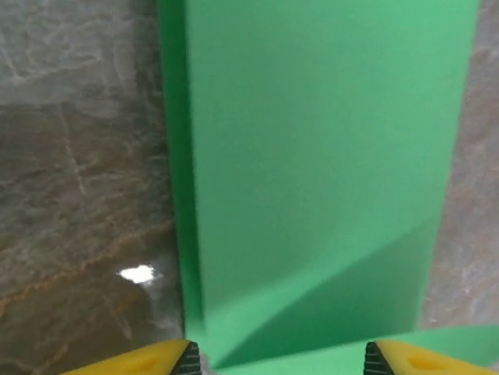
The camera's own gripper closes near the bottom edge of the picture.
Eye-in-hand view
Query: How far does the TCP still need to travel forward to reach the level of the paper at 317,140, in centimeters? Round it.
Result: Approximately 3 centimeters
